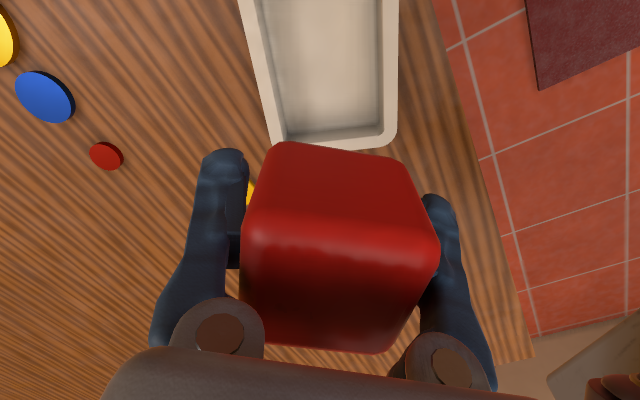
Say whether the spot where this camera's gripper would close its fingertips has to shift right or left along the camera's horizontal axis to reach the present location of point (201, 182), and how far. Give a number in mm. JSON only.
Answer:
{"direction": "left", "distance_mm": 41}

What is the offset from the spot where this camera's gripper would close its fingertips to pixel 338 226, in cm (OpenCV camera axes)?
(0.0, 0.8, -5.0)

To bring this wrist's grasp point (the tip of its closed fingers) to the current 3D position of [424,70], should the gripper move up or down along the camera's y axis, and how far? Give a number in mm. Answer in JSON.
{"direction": "up", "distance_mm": 164}

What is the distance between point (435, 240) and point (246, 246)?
46mm

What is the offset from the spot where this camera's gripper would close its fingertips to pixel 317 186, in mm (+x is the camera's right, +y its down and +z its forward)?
(-5, -2, -39)

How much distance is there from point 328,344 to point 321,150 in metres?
0.061

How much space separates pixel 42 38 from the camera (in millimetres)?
382

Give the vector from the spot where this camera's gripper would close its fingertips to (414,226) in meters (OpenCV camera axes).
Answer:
(0.019, 0.009, -0.046)

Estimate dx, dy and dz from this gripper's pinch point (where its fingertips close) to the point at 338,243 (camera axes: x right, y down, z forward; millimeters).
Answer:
(0, 12, -51)

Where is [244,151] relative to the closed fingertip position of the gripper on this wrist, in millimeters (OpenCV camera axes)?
(-118, -71, 342)

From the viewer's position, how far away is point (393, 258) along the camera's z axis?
7.3 centimetres

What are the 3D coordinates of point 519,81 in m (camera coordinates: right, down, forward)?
(0.750, -0.445, 1.162)

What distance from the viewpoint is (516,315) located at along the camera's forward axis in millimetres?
681

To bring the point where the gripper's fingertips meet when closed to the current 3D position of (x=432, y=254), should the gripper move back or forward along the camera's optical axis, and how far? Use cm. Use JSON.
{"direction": "back", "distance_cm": 4.8}

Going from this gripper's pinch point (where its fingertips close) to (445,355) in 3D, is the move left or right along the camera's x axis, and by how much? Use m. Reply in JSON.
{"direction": "right", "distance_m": 0.024}

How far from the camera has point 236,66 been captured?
0.397 metres

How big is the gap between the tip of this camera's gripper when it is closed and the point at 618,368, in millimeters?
321

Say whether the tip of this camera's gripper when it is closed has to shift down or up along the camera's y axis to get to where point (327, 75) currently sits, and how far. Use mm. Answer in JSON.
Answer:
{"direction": "up", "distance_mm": 158}

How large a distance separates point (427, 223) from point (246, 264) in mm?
47

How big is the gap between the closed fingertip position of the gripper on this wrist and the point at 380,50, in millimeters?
298
